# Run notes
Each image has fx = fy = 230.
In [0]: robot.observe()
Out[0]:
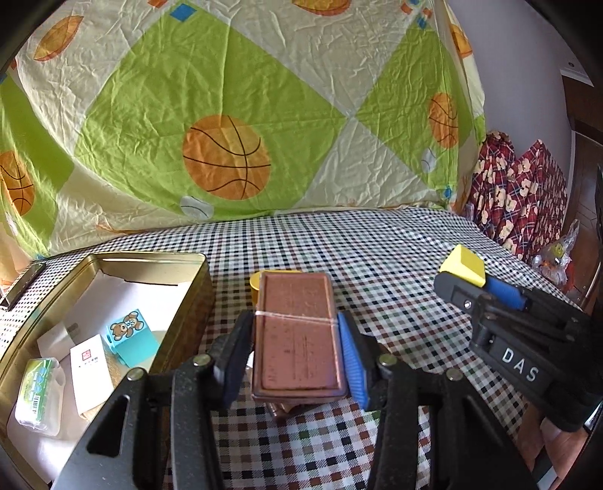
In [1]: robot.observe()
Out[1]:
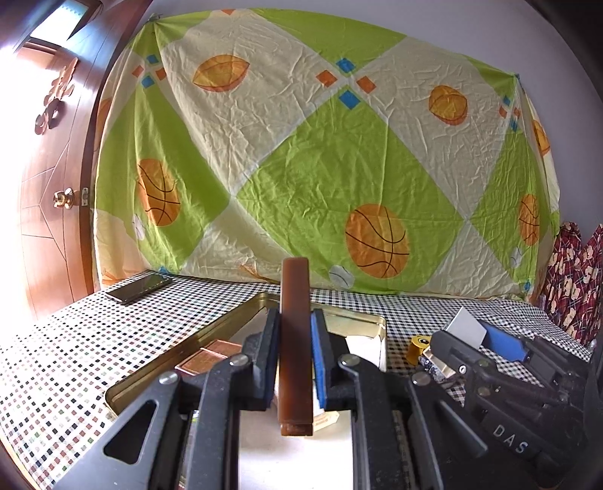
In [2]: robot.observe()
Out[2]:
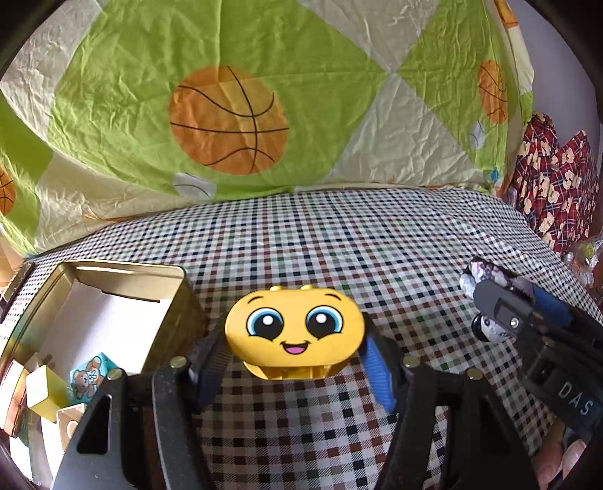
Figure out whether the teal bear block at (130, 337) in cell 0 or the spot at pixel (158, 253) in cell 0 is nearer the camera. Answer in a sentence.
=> Between the spot at pixel (158, 253) in cell 0 and the teal bear block at (130, 337) in cell 0, the lens is nearest to the teal bear block at (130, 337) in cell 0.
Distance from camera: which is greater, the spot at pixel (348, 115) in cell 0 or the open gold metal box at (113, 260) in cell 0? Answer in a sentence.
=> Between the spot at pixel (348, 115) in cell 0 and the open gold metal box at (113, 260) in cell 0, the greater distance from the camera belongs to the spot at pixel (348, 115) in cell 0.
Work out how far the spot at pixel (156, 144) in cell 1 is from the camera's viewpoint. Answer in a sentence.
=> The spot at pixel (156, 144) in cell 1 sits 42.7 cm from the camera.
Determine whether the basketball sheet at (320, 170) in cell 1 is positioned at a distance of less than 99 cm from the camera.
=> yep
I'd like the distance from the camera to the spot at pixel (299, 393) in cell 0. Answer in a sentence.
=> The z-distance from the camera to the spot at pixel (299, 393) in cell 0 is 8.6 cm.
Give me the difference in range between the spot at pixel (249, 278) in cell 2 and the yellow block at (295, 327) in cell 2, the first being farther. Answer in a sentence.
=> Compared with the yellow block at (295, 327) in cell 2, the spot at pixel (249, 278) in cell 2 is farther from the lens by 11.9 cm.
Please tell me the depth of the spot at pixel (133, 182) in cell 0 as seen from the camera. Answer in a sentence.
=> From where the picture was taken, the spot at pixel (133, 182) in cell 0 is about 32.6 cm away.
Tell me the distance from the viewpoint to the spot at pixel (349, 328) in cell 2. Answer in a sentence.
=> Along the camera's viewing axis, the spot at pixel (349, 328) in cell 2 is 9.5 cm out.
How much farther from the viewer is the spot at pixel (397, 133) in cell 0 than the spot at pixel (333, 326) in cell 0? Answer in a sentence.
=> Taking the spot at pixel (333, 326) in cell 0 as the reference, the spot at pixel (397, 133) in cell 0 is farther away by 31.6 cm.
